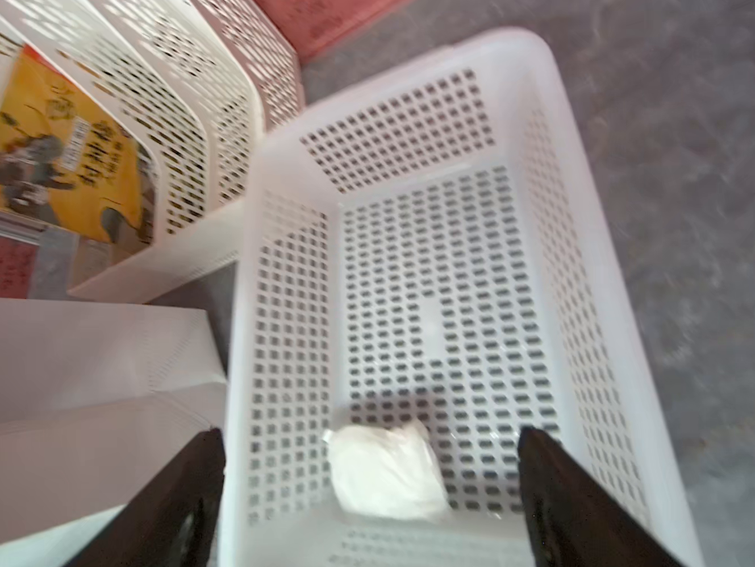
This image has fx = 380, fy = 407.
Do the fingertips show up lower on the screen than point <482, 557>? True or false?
False
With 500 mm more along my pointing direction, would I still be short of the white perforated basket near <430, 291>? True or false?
False
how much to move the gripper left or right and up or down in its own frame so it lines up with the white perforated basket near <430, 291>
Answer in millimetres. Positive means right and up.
(57, -109)
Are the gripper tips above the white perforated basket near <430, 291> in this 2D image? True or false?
False
